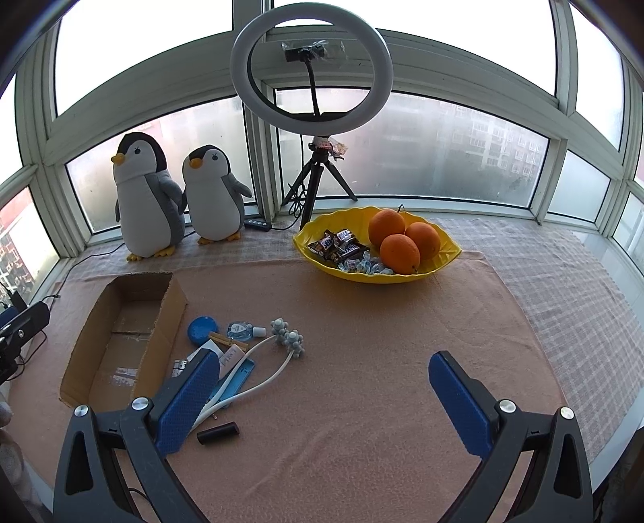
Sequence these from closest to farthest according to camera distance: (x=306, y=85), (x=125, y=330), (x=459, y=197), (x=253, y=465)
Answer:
1. (x=253, y=465)
2. (x=125, y=330)
3. (x=306, y=85)
4. (x=459, y=197)

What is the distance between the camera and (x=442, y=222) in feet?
1.904

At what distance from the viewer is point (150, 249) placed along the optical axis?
0.477m

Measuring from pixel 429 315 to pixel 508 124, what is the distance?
614mm

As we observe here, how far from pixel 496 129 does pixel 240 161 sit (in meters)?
0.687

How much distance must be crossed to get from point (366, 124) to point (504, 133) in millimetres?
418

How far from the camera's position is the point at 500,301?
1.247ft

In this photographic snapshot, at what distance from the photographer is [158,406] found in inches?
2.47

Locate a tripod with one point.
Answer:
(312, 73)

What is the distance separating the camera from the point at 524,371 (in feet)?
0.902

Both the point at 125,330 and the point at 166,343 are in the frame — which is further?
the point at 125,330

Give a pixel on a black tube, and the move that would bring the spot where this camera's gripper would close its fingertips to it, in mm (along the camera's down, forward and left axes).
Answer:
[218, 433], offset (139, 99, 121)

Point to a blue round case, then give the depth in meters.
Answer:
(202, 329), 0.336 meters

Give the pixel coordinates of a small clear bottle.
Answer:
(242, 331)

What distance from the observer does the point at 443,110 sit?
0.450 m

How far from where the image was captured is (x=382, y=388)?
286mm

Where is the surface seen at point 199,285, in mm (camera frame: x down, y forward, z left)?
(9, 421, 228)

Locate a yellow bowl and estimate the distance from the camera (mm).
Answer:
[443, 258], 416 mm

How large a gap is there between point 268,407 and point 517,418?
0.897ft

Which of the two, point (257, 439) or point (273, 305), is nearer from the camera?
point (257, 439)

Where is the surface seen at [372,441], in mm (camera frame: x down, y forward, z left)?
(182, 237, -55)

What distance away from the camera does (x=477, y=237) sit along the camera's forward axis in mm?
537
